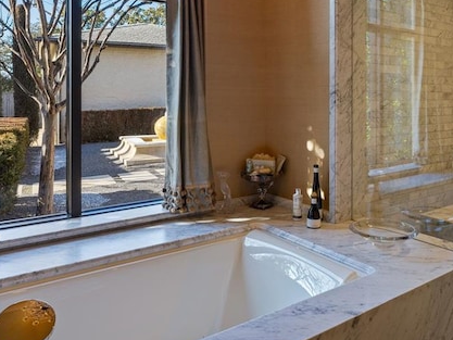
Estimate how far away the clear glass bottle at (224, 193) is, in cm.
276.0
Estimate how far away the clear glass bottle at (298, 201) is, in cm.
257.2
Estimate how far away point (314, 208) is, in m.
2.414
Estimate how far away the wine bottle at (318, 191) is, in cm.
248.6
